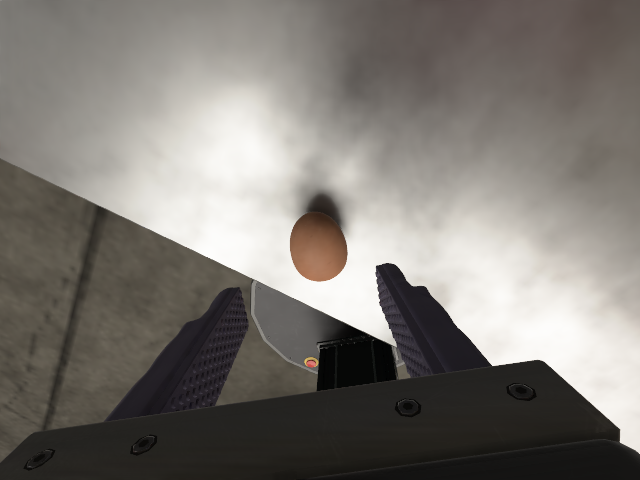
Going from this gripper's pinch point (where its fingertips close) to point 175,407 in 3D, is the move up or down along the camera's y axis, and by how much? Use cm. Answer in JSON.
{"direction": "down", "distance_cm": 1.8}

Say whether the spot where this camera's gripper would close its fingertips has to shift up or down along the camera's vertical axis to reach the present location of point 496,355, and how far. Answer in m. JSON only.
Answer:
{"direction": "down", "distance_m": 0.080}

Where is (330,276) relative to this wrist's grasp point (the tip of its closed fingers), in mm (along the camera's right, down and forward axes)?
(13, -4, 65)

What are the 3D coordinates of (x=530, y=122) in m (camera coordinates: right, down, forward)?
(0.139, -0.077, 0.223)

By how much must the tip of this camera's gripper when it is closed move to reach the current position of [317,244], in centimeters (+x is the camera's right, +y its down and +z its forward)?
(0.3, -2.7, 4.8)

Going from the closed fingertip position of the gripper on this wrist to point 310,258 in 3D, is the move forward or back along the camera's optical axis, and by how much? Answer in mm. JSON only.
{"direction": "forward", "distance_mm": 53}

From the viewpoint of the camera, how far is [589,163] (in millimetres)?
233

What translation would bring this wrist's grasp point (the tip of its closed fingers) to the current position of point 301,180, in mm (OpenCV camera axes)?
(-9, -75, 69)

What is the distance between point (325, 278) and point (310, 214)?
0.048 meters

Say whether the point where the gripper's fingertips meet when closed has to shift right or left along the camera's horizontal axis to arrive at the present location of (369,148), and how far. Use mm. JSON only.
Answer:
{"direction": "right", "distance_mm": 40}

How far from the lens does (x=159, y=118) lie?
0.237 meters

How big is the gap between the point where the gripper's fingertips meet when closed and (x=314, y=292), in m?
0.120

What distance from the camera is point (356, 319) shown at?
0.314m

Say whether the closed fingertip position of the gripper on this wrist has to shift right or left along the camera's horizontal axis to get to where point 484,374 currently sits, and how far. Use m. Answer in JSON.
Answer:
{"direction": "right", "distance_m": 0.038}

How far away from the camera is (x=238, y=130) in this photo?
23.7cm

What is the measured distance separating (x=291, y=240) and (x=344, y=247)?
1.52 inches

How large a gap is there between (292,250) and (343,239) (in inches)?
1.49

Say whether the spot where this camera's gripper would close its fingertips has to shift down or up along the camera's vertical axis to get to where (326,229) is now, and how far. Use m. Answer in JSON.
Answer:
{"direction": "up", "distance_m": 0.038}

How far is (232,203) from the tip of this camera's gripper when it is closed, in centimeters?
11.9

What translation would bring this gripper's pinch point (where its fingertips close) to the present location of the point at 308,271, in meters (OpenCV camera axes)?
(-0.003, -0.008, 0.060)
